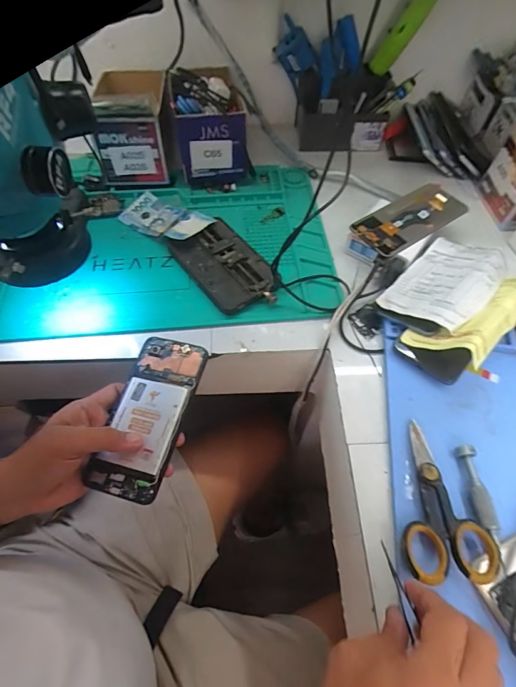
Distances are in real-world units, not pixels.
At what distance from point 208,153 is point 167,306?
0.802 feet

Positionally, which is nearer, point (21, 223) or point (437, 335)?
point (21, 223)

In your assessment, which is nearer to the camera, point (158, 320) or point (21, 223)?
point (21, 223)

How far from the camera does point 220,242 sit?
1.617ft

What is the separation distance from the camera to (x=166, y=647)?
1.413 feet

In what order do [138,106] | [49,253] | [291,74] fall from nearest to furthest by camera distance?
[49,253], [138,106], [291,74]

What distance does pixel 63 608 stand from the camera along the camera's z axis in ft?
1.078

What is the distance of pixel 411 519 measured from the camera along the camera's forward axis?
0.336 metres

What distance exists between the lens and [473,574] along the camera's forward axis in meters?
0.305

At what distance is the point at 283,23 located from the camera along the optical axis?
1.817 ft

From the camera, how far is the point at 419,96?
2.137ft

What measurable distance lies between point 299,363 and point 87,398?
241 mm

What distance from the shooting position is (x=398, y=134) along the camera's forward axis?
2.114 ft

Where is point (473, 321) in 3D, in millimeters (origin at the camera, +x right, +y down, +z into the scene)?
(228, -24, 398)

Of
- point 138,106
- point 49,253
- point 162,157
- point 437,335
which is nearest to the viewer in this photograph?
point 49,253

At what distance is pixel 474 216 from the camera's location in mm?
599

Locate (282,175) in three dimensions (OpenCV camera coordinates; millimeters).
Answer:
(39, -268, 599)

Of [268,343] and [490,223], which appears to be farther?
[490,223]

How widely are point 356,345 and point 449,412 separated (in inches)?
4.71

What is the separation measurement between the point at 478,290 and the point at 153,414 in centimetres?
37.5

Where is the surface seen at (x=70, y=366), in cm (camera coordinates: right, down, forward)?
(-21.9, 2.7, 43.9)

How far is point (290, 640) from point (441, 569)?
0.305 meters

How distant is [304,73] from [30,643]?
790 mm
